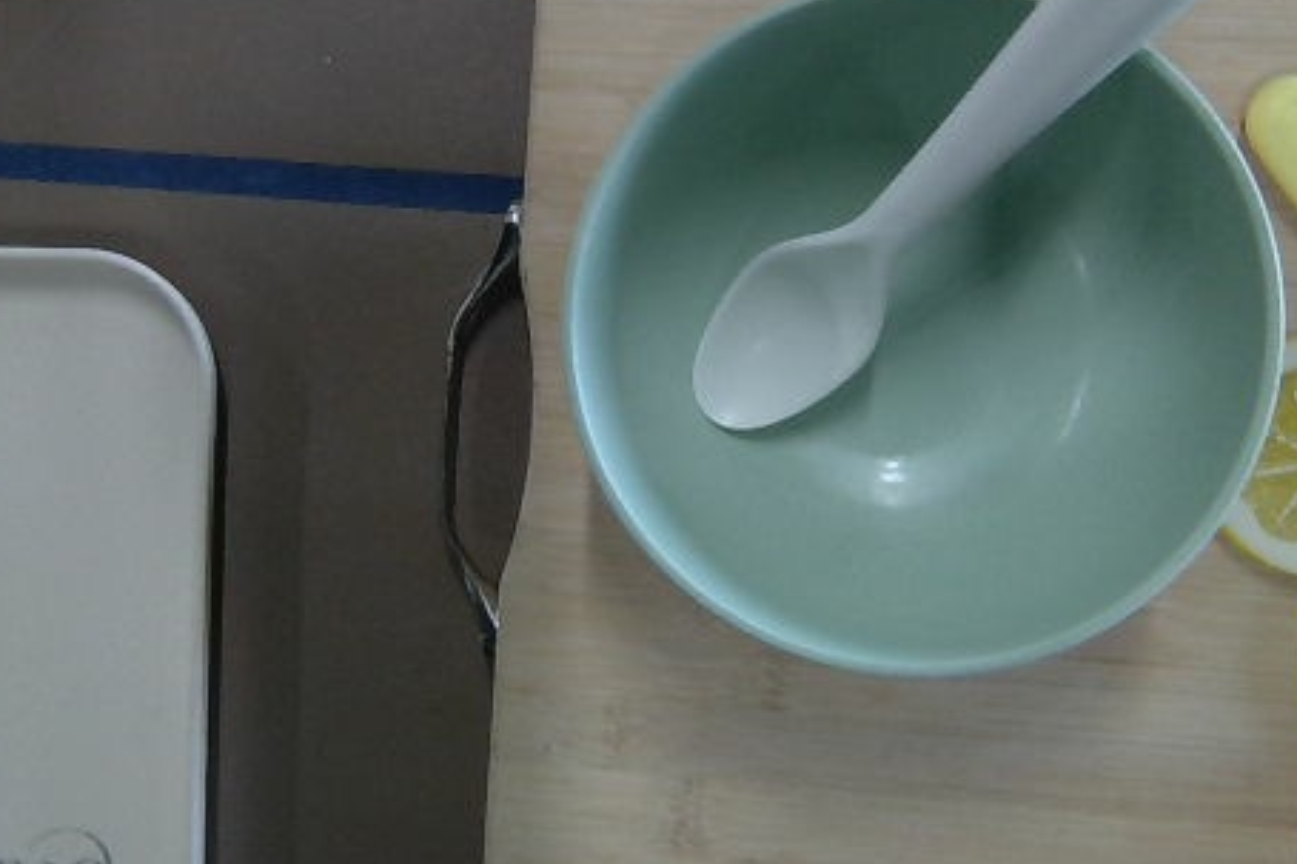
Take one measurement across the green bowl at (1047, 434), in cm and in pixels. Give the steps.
Real span ~ 13.5 cm
Edges: (610, 161), (1234, 494)
Span in the image = sqrt((1234 - 610)**2 + (494 - 161)**2) = 707 px
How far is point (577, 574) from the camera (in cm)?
33.5
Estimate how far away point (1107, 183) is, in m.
0.28
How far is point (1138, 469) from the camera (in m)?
0.27
